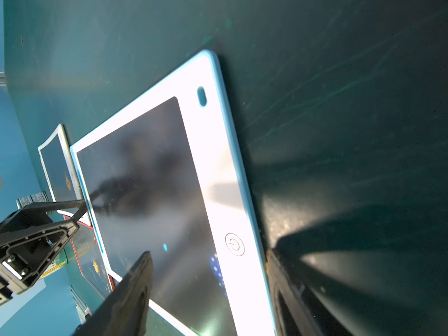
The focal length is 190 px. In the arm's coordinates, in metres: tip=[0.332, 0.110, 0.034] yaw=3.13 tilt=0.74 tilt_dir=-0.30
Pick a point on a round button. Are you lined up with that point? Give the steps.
Round button: pixel (234, 244)
Going straight down, the gripper lands at: (228, 245)
Error right in the image ≈ 0.004 m
Error up in the image ≈ 0.003 m
Image right, in the arm's axes = (cos(yaw), sin(yaw)) = (cos(3.13), sin(3.13)) = (-1.000, 0.012)
Image up, in the arm's axes = (-sin(yaw), cos(yaw)) = (-0.012, -1.000)
Move = error right × image right + error up × image up = 0.004 × (-1.000, 0.012) + 0.003 × (-0.012, -1.000) = (-0.004, -0.003) m
New position = tip + move = (0.332, 0.110) + (-0.004, -0.003) = (0.328, 0.107) m
Length of the move = √((-0.004)² + (-0.003)²) = 0.005 m
Lined up (within 0.02 m)? 0.005 < 0.02, so yes
